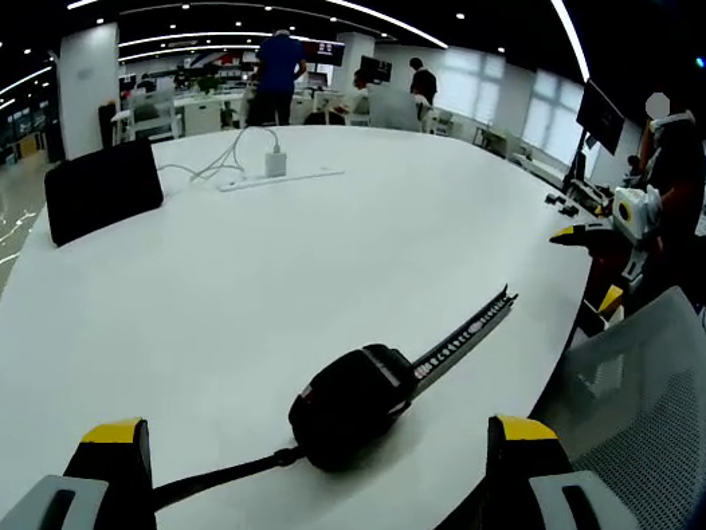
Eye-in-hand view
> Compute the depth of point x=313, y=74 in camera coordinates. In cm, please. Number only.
326.1
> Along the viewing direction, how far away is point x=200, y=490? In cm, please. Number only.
13.1
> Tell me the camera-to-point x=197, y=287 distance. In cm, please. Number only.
28.8
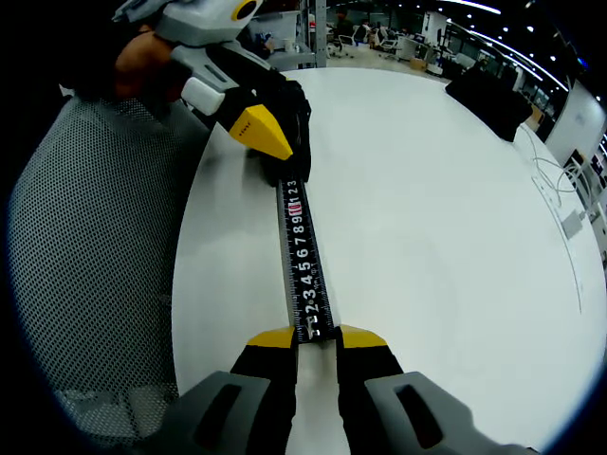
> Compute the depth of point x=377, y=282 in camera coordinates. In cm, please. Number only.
14.0
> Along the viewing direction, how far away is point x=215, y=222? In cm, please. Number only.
17.1
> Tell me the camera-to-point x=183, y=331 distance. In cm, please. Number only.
12.3
